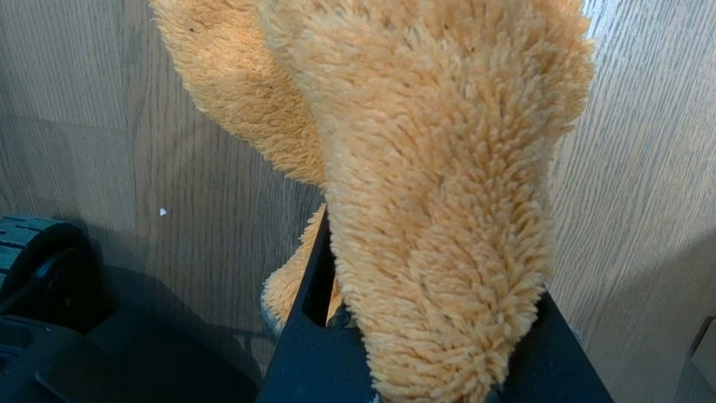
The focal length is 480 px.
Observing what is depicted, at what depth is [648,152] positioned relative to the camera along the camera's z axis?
0.41m

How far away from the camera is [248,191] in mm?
460

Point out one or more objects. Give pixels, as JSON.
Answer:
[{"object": "cloth", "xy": [413, 149]}]

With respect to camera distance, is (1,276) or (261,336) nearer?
(1,276)

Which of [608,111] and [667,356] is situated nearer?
[608,111]

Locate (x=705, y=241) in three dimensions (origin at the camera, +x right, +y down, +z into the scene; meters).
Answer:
(0.326, 0.037, 0.434)

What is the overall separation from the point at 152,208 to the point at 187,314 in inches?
5.01

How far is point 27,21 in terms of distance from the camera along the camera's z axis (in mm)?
421

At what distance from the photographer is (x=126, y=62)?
0.42 meters

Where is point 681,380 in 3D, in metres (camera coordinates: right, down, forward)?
(0.347, 0.192, 0.497)

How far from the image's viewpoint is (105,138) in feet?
1.50

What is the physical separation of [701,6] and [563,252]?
234 millimetres

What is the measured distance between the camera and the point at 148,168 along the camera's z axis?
46.3cm

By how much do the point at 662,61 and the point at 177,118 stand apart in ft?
1.38

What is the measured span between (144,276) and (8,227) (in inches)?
5.23

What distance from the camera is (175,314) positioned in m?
0.53

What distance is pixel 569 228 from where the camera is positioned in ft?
1.46

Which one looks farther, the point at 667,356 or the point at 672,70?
the point at 667,356
